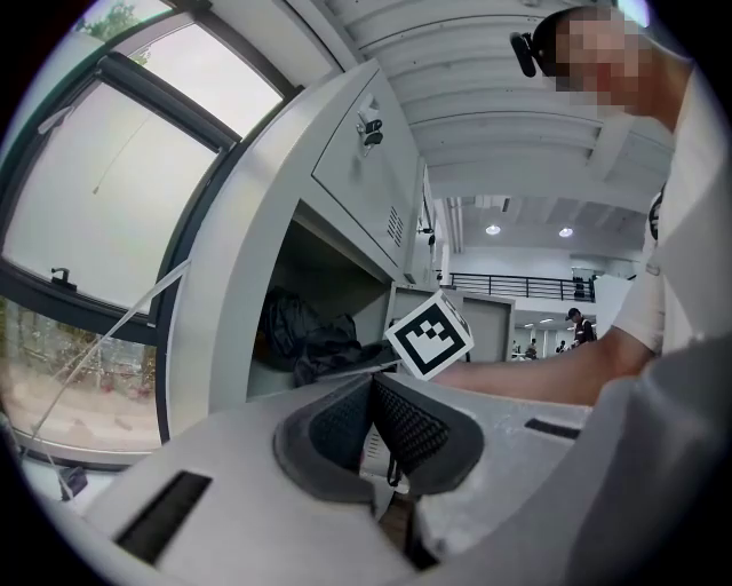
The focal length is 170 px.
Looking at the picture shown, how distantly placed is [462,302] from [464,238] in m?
6.350

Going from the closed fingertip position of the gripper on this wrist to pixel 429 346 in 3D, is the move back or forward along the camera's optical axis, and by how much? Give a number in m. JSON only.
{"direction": "forward", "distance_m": 0.044}

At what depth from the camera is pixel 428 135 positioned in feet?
3.884

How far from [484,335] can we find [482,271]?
6289 mm

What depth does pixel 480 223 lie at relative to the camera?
452.7 cm

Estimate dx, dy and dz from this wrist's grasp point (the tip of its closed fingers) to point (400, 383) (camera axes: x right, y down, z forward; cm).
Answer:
(1.0, -0.2, -2.2)

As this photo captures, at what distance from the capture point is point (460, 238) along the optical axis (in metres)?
5.659

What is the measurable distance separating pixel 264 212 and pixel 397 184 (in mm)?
308

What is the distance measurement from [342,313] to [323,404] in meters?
0.351

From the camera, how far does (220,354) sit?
0.094 m

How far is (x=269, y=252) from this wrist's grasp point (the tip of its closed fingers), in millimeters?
121

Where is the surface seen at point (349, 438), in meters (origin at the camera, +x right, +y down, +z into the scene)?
(-0.010, 0.081, 0.077)

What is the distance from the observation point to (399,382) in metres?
0.089

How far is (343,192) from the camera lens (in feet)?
0.637

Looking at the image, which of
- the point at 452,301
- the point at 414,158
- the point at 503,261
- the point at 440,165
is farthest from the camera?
the point at 503,261

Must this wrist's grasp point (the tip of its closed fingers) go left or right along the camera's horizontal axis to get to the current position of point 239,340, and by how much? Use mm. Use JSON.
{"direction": "left", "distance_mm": 102}

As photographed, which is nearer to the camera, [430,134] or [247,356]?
[247,356]

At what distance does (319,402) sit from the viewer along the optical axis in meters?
0.067

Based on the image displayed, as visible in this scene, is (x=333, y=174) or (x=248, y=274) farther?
(x=333, y=174)

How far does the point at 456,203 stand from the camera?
4.306 m

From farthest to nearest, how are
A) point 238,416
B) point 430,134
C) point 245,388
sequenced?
point 430,134
point 245,388
point 238,416

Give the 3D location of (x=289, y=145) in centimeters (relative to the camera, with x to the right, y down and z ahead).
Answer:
(-7.4, -13.8, 12.7)

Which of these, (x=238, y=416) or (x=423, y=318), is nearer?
(x=238, y=416)

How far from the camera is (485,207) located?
3957 mm

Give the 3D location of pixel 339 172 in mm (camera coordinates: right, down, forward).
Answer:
(-35, -143, 183)

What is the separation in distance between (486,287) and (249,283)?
6747 millimetres

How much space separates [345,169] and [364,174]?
4.6cm
